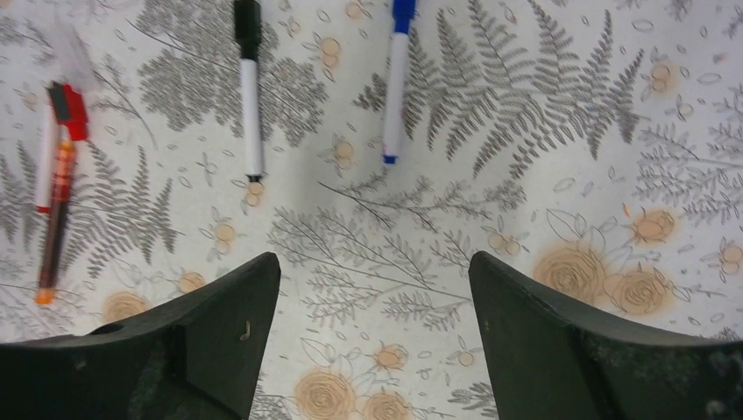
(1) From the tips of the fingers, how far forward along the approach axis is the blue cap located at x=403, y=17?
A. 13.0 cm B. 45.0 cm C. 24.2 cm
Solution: A.
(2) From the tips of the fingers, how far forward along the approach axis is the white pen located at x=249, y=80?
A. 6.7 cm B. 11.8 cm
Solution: B.
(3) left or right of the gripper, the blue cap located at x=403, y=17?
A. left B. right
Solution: B.
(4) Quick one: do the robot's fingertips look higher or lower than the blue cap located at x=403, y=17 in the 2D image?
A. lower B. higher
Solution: A.
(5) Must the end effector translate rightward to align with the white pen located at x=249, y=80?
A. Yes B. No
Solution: B.
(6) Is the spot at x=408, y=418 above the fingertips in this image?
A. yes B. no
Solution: B.
